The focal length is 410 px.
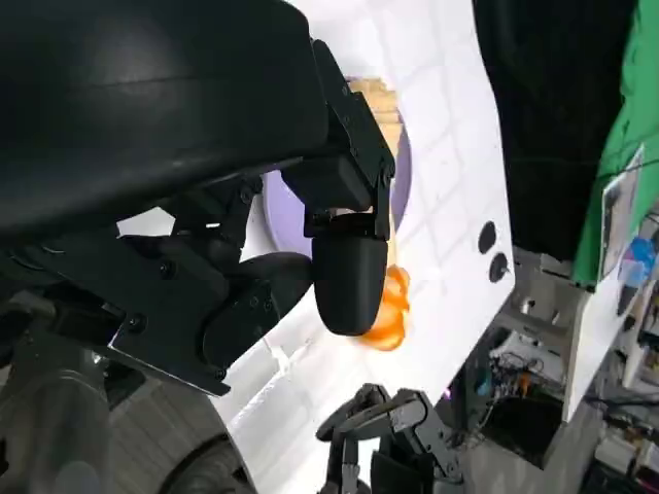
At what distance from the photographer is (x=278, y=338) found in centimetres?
41.4

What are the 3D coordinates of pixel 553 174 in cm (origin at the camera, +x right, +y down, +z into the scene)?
(48.6, -16.6, 89.7)

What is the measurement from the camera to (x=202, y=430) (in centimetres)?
129.9

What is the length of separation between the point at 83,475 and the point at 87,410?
0.073 m

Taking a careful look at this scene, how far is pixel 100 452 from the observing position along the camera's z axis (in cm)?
42.6

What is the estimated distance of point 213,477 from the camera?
1.282 m

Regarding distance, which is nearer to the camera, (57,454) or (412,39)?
(57,454)

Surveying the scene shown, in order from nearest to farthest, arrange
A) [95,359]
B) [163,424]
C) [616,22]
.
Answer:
[95,359], [616,22], [163,424]

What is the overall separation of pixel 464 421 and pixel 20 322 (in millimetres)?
1295

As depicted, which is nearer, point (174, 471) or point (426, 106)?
point (426, 106)

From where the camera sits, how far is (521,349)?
8.319ft

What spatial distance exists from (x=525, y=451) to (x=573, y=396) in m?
1.187

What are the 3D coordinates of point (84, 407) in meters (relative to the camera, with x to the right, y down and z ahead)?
(-0.274, 0.174, 0.439)

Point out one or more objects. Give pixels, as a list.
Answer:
- plate (399, 180)

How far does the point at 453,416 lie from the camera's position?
55.10 inches

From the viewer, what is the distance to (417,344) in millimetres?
615

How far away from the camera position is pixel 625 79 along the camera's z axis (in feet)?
2.285

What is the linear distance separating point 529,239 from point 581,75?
1.387ft
